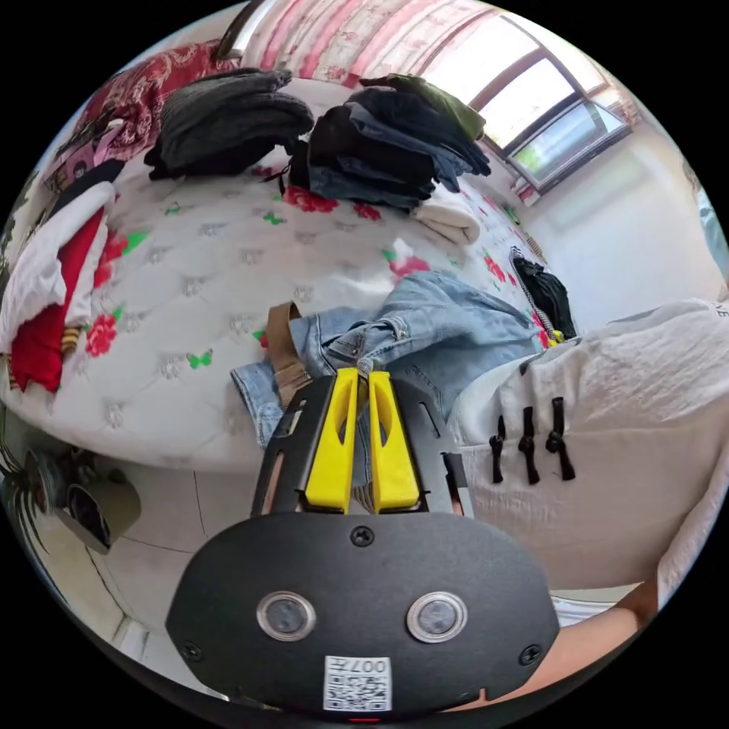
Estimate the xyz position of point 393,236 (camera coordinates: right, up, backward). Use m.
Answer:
(0.071, 0.383, -0.539)

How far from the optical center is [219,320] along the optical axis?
0.950ft

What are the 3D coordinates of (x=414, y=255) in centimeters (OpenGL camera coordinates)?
(12.9, 32.7, -55.0)

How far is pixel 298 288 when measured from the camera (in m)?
0.367

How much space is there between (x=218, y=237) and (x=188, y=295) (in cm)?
15.2

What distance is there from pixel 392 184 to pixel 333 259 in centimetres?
34.5

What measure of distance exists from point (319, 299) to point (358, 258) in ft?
0.529

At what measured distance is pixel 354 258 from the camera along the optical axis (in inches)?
17.63

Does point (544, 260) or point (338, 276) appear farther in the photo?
point (544, 260)

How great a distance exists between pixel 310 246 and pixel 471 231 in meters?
0.604

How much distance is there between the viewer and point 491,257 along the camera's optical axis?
0.854 meters

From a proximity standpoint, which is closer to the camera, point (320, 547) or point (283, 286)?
point (320, 547)

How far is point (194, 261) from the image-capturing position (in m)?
0.288

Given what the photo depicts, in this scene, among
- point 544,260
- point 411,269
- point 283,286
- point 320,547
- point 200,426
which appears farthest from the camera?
point 544,260

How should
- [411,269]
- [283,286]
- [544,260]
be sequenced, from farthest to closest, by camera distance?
[544,260], [411,269], [283,286]

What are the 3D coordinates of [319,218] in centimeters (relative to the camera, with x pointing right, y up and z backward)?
(-12.3, 37.8, -44.4)

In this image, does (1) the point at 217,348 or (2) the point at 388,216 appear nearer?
(1) the point at 217,348

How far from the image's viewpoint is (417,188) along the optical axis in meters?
0.507

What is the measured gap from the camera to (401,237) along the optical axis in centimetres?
55.5

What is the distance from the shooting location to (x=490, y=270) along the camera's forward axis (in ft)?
2.553

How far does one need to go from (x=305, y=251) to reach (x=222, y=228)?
19.8 centimetres

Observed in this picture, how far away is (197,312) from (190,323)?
0.071 ft

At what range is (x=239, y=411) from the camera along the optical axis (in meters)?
0.268
